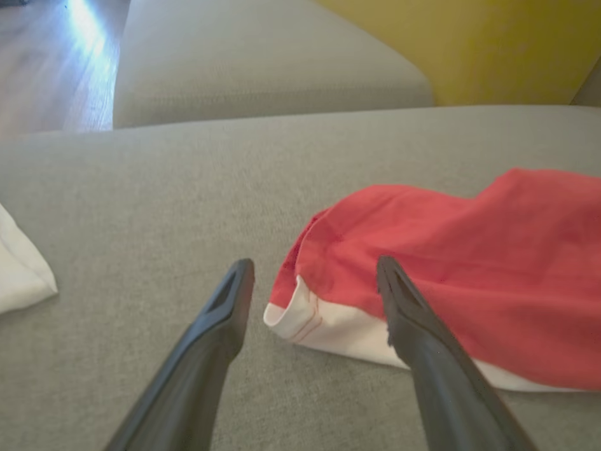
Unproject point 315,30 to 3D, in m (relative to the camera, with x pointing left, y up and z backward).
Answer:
(-0.031, 0.403, -0.652)

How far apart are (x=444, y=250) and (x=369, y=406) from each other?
0.08 meters

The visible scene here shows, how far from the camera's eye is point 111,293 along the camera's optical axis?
6.25 inches

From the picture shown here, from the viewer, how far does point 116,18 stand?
2043mm

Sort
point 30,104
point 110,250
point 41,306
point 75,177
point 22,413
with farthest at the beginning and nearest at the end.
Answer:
1. point 30,104
2. point 75,177
3. point 110,250
4. point 41,306
5. point 22,413

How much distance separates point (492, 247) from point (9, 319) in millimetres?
236

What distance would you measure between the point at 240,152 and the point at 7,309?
181mm

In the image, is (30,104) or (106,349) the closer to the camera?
(106,349)

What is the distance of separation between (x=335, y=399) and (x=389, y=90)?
0.54 metres

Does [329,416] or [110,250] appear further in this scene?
[110,250]

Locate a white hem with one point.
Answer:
[294,319]

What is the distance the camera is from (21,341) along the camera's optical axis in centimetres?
13.8

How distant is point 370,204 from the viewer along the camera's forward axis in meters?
0.18

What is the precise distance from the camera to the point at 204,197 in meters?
0.22

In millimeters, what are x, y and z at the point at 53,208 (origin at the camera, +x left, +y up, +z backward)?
(161, 11, -204)

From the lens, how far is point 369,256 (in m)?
0.16

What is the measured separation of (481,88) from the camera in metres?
0.56

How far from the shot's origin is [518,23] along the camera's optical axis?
0.49m
